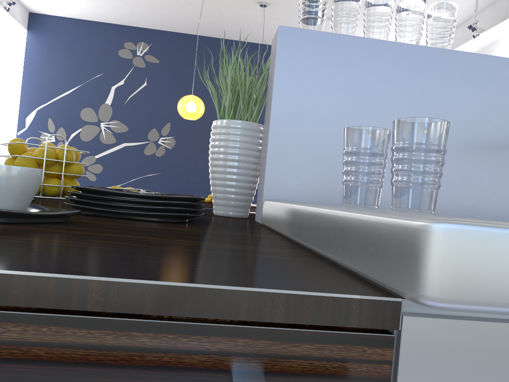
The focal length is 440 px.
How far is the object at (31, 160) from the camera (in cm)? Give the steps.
Opposite edges: (18, 157), (41, 167)
Physical span ≈ 7.1 cm
Span in pixels = √((41 − 18)² + (167 − 157)²) = 25 px
Distance from the camera = focal length × physical span / span in pixels = 440 × 7.1 / 25 = 125.0 cm
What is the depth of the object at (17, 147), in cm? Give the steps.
Opposite edges: (7, 147), (27, 147)
Physical span ≈ 5.6 cm
Span in pixels = 27 − 7 = 20 px
Distance from the camera = focal length × physical span / span in pixels = 440 × 5.6 / 20 = 123.2 cm
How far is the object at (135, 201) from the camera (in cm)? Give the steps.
Opposite edges: (66, 197), (196, 206)
Physical span ≈ 24.3 cm
Span in pixels = √((196 − 66)² + (206 − 197)²) = 130 px
Distance from the camera = focal length × physical span / span in pixels = 440 × 24.3 / 130 = 82.2 cm
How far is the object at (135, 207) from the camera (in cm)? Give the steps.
Opposite edges: (69, 201), (201, 210)
Physical span ≈ 24.7 cm
Span in pixels = √((201 − 69)² + (210 − 201)²) = 132 px
Distance from the camera = focal length × physical span / span in pixels = 440 × 24.7 / 132 = 82.3 cm
